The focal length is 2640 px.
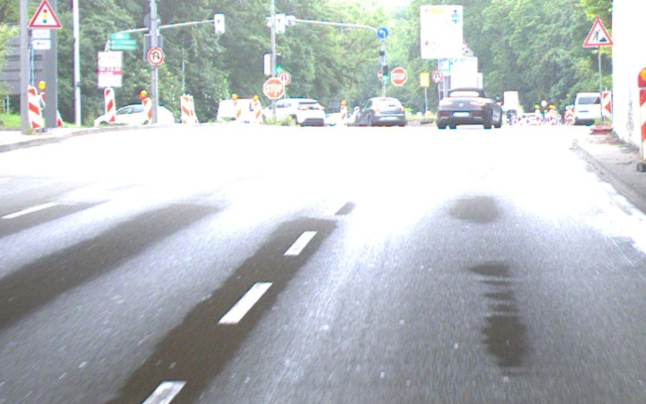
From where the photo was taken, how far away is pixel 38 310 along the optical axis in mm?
16703

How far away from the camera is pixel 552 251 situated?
21.5 m

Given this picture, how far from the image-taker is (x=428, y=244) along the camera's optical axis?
22.4m

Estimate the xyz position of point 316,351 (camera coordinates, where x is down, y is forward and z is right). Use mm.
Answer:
(785, 14128, -32)

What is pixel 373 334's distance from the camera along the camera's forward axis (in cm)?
1480

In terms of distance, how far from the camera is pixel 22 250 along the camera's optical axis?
21921 millimetres

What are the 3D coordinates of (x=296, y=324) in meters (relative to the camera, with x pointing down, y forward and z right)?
(0.71, 15.52, -0.15)

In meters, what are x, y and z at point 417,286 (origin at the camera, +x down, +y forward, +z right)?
(0.57, 18.08, 0.64)

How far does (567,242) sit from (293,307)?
6156 mm

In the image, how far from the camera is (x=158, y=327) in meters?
15.4

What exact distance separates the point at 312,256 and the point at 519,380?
8512 millimetres

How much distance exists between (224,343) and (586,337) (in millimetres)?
1997

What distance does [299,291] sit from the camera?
1794 centimetres

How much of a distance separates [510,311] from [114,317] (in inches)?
94.5

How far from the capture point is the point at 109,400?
40.3 feet

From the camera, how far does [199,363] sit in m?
13.8

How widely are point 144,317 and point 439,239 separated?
716 cm
